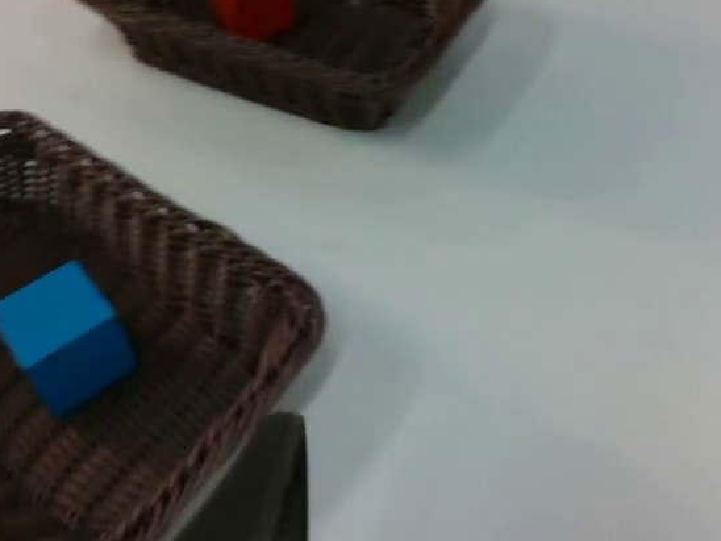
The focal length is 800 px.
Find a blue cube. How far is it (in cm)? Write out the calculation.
Position in the image: (59, 327)
Edge pixels: (29, 284), (102, 389)
Apparent size = √((102 - 29)² + (389 - 284)²) = 128 px
Actual size ≈ 6.8 cm
Depth = focal length × actual size / apparent size = 800 × 6.8 / 128 = 42.5 cm
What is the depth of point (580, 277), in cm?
49.2
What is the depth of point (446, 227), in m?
0.524
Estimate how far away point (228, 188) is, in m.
0.557
